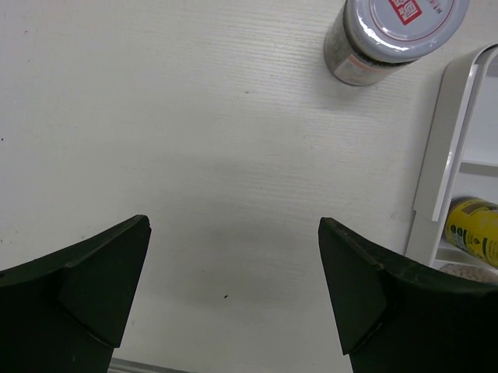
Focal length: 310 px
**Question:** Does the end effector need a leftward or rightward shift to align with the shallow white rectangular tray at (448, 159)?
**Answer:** right

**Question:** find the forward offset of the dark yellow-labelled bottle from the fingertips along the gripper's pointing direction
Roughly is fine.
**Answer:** 0.04 m

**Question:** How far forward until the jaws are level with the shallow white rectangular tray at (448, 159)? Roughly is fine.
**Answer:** 0.08 m

